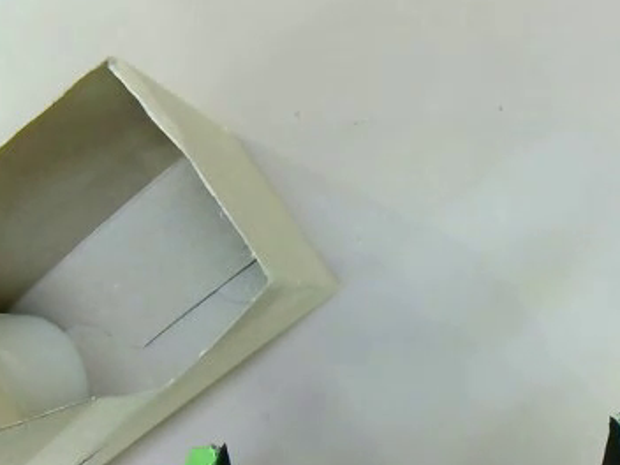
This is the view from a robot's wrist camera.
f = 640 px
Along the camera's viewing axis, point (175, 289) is 262 mm out.
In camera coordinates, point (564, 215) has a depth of 228 mm.
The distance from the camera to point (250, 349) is 235 mm.
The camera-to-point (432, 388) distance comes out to 231 mm.
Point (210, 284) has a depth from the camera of 258 mm.
